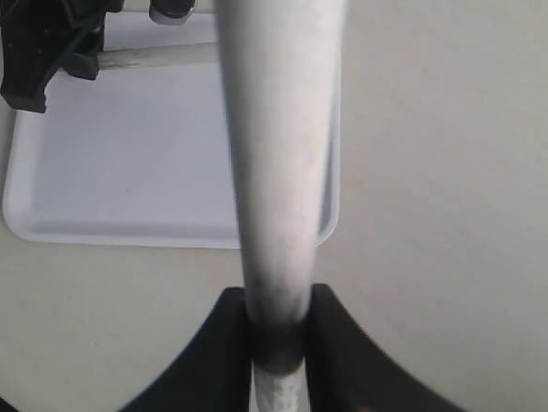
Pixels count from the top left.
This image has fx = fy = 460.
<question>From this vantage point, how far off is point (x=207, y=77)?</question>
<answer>15.3 in</answer>
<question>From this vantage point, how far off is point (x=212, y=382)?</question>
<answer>3.0 in</answer>
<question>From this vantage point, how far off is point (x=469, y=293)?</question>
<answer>14.0 in</answer>
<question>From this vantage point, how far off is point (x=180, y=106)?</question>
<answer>15.2 in</answer>
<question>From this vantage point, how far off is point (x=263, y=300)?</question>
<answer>3.7 in</answer>
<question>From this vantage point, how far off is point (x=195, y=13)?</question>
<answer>15.7 in</answer>
